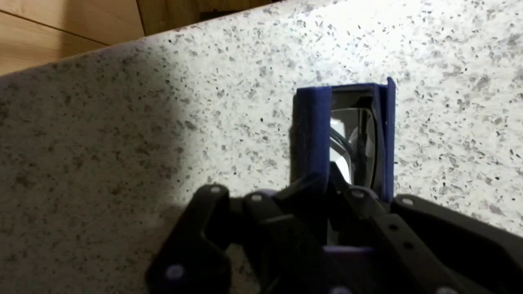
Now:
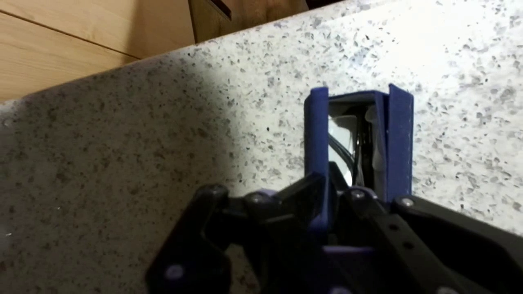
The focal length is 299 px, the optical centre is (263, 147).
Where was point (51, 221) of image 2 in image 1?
[15, 230]
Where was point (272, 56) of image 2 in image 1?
[263, 44]
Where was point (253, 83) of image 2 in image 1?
[245, 73]
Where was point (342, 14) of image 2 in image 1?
[334, 2]
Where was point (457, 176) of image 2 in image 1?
[440, 157]
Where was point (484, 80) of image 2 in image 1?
[464, 69]
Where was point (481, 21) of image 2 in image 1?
[462, 13]
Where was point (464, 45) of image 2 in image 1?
[447, 36]
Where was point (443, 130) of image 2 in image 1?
[428, 116]
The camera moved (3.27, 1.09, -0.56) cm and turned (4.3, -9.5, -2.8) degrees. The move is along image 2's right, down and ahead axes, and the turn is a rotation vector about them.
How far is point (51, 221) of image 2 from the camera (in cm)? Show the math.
Match in image 1: (15, 230)
Lens distortion: small
Without the rotation = (15, 230) rotated by (-4.3, 9.5, 2.8) degrees = (81, 234)
Shift in x = 81 - 51 = 30 px
Pixels from centre = 81 - 263 = -182 px
Depth = (focal length * move right - pixels from centre * move ahead) / shift = (299 * 3.27 - (-182) * (-0.56)) / 30 = (977.73 - 101.92) / 30 = 875.81 / 30 = 29.2 cm
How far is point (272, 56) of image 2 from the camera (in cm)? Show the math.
Match in image 1: (263, 44)
Lens distortion: small
Without the rotation = (263, 44) rotated by (-4.3, 9.5, 2.8) degrees = (317, 69)
Shift in x = 317 - 272 = 45 px
Pixels from centre = 317 - 263 = 54 px
Depth = (focal length * move right - pixels from centre * move ahead) / shift = (299 * 3.27 - 54 * (-0.56)) / 45 = (977.73 - (-30.24)) / 45 = 1007.97 / 45 = 22.4 cm
